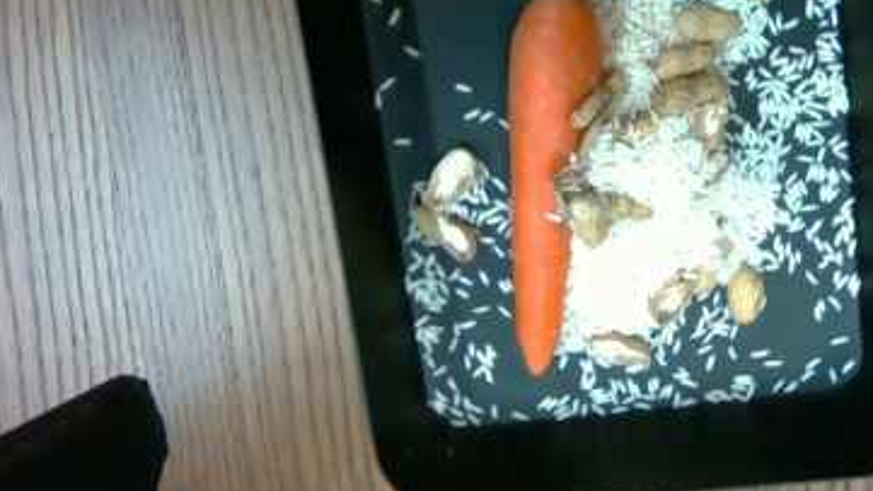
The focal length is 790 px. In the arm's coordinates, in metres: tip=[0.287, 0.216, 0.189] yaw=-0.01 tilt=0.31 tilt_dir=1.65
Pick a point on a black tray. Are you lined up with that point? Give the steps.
Black tray: at (828, 434)
Spot straight below the gripper: (549, 175)
Error right in the picture ~ 0.106 m
Error up in the picture ~ -0.101 m
Picture right, in the arm's axes = (cos(yaw), sin(yaw)) = (cos(-0.01), sin(-0.01)) = (1.000, -0.010)
Picture up, in the arm's axes = (-sin(yaw), cos(yaw)) = (0.010, 1.000)
Move = error right * picture right + error up * picture up = 0.106 * (1.000, -0.010) + (-0.101) * (0.010, 1.000) = (0.105, -0.102) m
Goal = tip + move = (0.287, 0.216) + (0.105, -0.102) = (0.392, 0.114) m
Length of the move = sqrt(0.105**2 + (-0.102)**2) = 0.146 m
Lined up (within 0.02 m)? 0.146 >= 0.02, so no
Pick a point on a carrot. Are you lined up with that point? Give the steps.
Carrot: at (559, 44)
Spot straight below the gripper: (549, 175)
Error right in the picture ~ 0.003 m
Error up in the picture ~ 0.044 m
Picture right, in the arm's axes = (cos(yaw), sin(yaw)) = (cos(-0.01), sin(-0.01)) = (1.000, -0.010)
Picture up, in the arm's axes = (-sin(yaw), cos(yaw)) = (0.010, 1.000)
Move = error right * picture right + error up * picture up = 0.003 * (1.000, -0.010) + 0.044 * (0.010, 1.000) = (0.003, 0.044) m
Goal = tip + move = (0.287, 0.216) + (0.003, 0.044) = (0.290, 0.260) m
Length of the move = sqrt(0.003**2 + 0.044**2) = 0.044 m
Lined up (within 0.02 m)? 0.044 >= 0.02, so no
